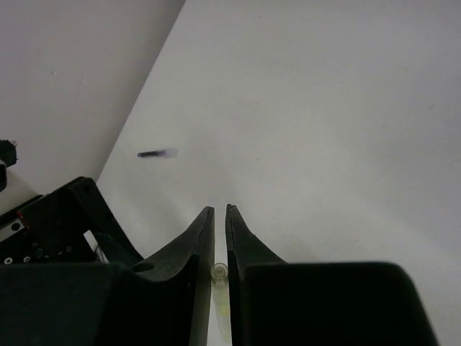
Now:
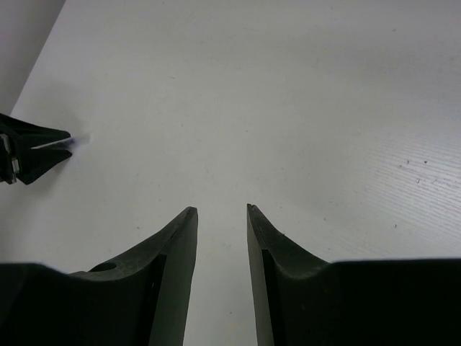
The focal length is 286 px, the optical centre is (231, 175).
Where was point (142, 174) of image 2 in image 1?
[213, 201]
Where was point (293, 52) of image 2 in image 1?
[393, 89]
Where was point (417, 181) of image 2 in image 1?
out of view
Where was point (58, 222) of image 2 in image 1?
[145, 225]
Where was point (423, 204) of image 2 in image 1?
out of view
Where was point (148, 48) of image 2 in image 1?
[237, 68]
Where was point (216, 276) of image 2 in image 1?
hidden
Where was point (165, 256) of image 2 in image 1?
on the gripper
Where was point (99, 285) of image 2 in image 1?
on the gripper
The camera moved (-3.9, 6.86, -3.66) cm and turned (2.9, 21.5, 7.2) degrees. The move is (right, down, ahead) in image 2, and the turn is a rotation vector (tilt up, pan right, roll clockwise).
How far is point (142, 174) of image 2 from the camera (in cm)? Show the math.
Same point in image 1: (213, 201)
Lens distortion: small
Without the rotation = (213, 201) rotated by (-2.9, -21.5, -7.2) degrees = (102, 229)
Shift in y = 229 - 174 = 55 px
Pixels from centre = 229 - 175 = 54 px
Depth = (focal length * move down - pixels from centre * move ahead) / shift = (286 * 6.86 - 54 * (-3.66)) / 55 = (1961.96 - (-197.64)) / 55 = 2159.6 / 55 = 39.3 cm
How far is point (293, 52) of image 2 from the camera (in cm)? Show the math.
Same point in image 1: (393, 89)
Lens distortion: small
Without the rotation = (393, 89) rotated by (-2.9, -21.5, -7.2) degrees = (261, 103)
Shift in y = 103 - 52 = 51 px
Pixels from centre = 103 - 175 = -72 px
Depth = (focal length * move down - pixels from centre * move ahead) / shift = (286 * 6.86 - (-72) * (-3.66)) / 51 = (1961.96 - 263.52) / 51 = 1698.44 / 51 = 33.3 cm
